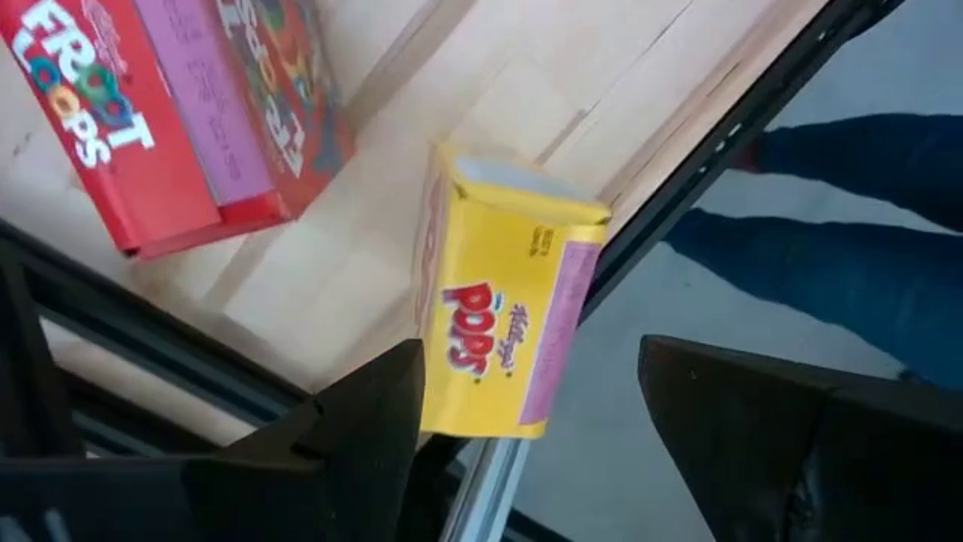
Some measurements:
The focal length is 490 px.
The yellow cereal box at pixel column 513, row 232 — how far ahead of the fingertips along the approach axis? 2.0cm
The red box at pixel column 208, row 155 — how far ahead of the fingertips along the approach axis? 0.5cm
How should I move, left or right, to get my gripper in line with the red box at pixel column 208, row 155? left
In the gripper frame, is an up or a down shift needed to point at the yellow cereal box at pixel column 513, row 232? up
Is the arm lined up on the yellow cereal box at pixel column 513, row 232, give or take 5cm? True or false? true
